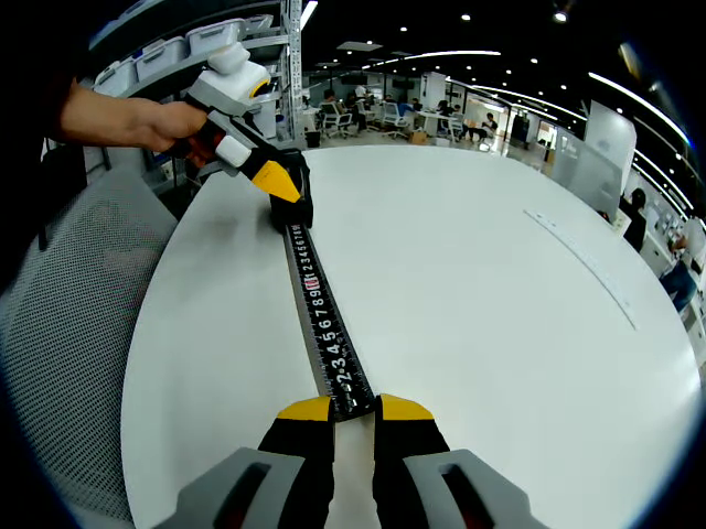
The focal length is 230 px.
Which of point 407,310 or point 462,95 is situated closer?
point 407,310

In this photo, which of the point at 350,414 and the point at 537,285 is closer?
the point at 350,414

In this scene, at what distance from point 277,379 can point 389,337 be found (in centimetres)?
8.3

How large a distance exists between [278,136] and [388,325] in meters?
1.302

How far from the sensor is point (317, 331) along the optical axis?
0.483ft

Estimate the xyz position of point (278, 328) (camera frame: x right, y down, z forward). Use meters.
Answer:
(-0.059, 0.036, 0.164)

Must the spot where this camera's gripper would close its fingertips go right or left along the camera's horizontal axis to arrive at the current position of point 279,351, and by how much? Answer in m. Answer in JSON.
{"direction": "left", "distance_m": 0.058}

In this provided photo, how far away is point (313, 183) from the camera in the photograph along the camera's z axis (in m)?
0.361

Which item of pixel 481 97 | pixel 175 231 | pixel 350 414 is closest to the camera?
pixel 350 414

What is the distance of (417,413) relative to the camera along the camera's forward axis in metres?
0.084

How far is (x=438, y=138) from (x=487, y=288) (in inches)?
196.58

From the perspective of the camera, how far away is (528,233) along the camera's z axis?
0.911 ft

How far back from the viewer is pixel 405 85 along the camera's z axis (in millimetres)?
4069

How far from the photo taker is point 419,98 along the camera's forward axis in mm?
4197

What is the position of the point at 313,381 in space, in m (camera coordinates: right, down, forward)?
(-0.028, 0.065, 0.137)

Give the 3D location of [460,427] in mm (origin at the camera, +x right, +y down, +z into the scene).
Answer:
(64, 91, 114)

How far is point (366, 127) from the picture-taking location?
431.4 centimetres

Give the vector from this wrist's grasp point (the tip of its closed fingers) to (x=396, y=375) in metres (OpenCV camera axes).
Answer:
(0.021, 0.000, 0.016)

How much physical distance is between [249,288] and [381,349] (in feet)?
0.412

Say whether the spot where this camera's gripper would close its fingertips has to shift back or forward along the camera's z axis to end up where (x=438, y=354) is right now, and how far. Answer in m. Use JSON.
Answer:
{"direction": "forward", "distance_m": 0.026}

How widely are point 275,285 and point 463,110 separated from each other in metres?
6.156

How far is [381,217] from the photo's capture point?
0.277 metres

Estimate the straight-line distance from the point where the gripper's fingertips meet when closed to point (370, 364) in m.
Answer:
0.023

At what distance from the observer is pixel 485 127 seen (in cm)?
399.7

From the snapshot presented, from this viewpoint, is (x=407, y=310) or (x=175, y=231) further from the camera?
(x=175, y=231)

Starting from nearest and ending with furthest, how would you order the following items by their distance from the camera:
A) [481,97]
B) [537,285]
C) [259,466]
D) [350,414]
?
[259,466], [350,414], [537,285], [481,97]

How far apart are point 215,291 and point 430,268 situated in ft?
0.671
